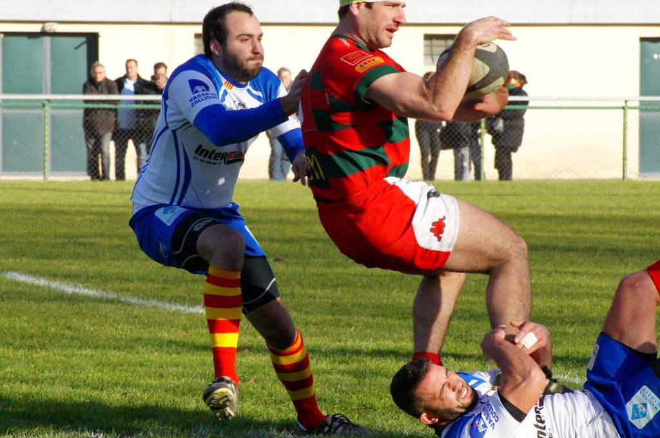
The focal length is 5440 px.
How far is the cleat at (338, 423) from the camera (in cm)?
1760.0
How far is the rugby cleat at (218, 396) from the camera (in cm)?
1703.0
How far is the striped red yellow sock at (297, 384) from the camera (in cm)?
1760.0
